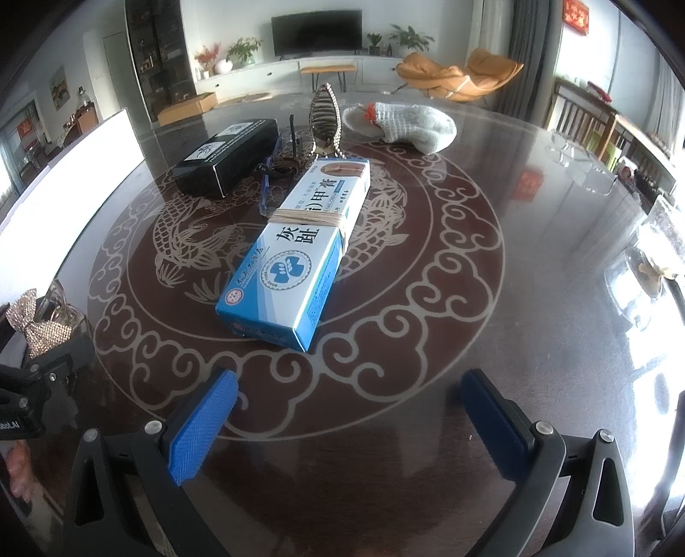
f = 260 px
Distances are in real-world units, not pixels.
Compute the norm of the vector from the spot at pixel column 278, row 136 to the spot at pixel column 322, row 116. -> 0.081 metres.
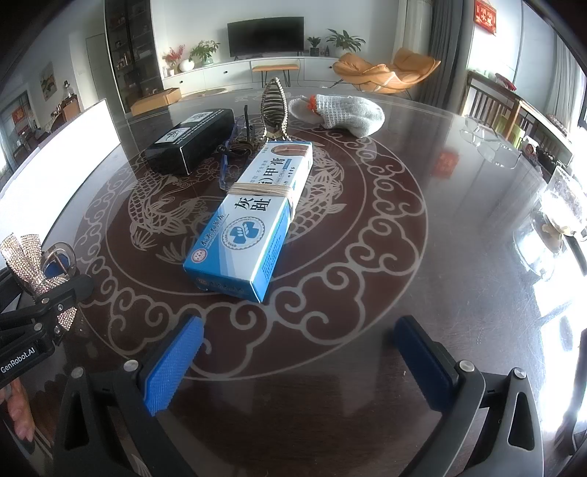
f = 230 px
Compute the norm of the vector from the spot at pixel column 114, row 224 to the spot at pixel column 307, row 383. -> 0.212 metres.
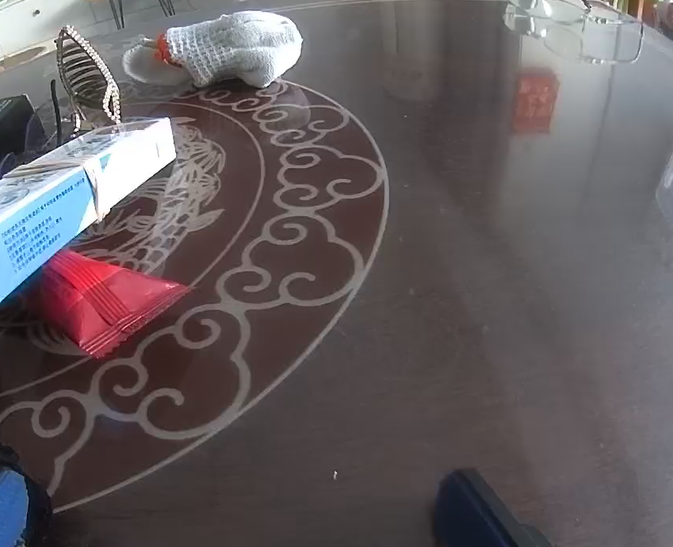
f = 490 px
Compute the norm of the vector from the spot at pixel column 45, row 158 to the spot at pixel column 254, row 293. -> 0.108 metres.
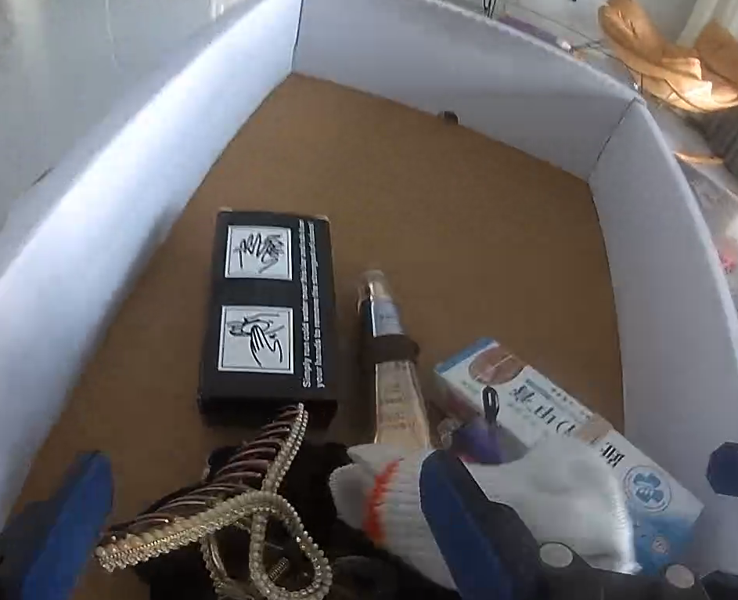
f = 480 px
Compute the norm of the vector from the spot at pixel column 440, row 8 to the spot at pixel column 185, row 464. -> 0.339 metres.
